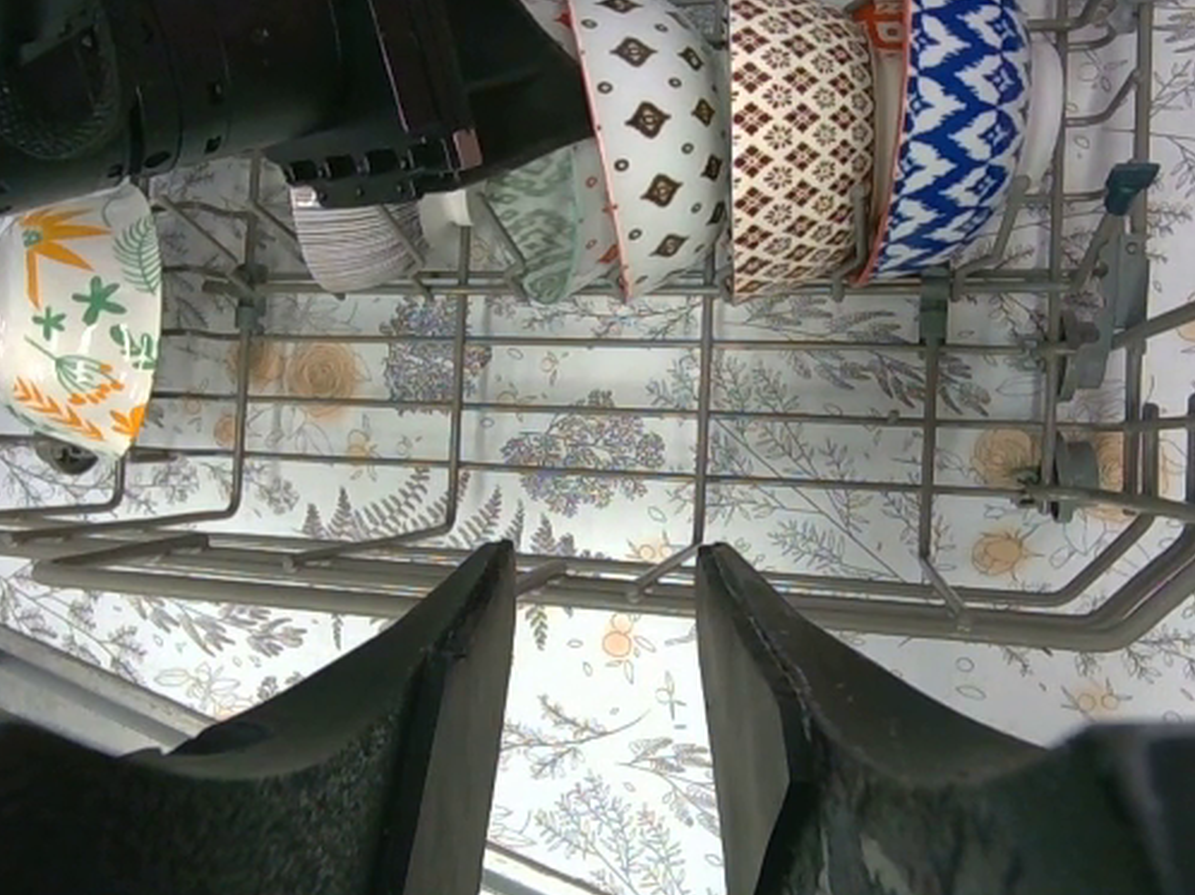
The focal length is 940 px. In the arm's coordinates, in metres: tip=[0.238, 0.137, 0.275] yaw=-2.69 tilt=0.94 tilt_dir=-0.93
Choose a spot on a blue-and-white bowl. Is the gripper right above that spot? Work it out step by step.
Blue-and-white bowl: pixel (965, 94)
Where the gripper would land: (762, 487)
Gap right in the image ≈ 0.071 m
Gap up in the image ≈ 0.114 m
Image right, in the arm's axes = (cos(yaw), sin(yaw)) = (cos(-2.69), sin(-2.69)) = (-0.900, -0.436)
Image up, in the arm's axes = (-sin(yaw), cos(yaw)) = (0.436, -0.900)
Move = gap right × image right + gap up × image up = 0.071 × (-0.900, -0.436) + 0.114 × (0.436, -0.900) = (-0.014, -0.134) m
New position = tip + move = (0.238, 0.137) + (-0.014, -0.134) = (0.224, 0.003) m
Length of the move = √((-0.014)² + (-0.134)²) = 0.135 m
Lined up (within 0.02 m)? 0.135 ≥ 0.02, so no
